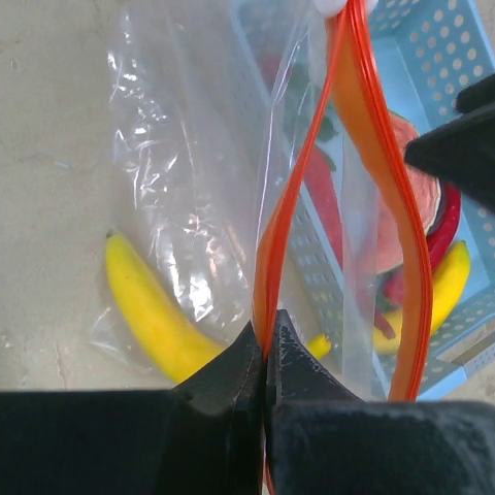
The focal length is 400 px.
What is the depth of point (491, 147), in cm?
16.5
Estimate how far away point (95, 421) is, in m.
0.031
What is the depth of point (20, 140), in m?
0.265
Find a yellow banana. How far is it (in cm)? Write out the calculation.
Position in the image: (171, 340)
Edges: (129, 325), (165, 292)
Apparent size = √((165 − 129)² + (325 − 292)²) = 49 px
True size ≈ 3.0 cm
Depth = focal length × true size / apparent size = 400 × 3.0 / 49 = 24.5 cm
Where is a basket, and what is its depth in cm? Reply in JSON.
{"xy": [430, 43], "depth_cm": 36.2}
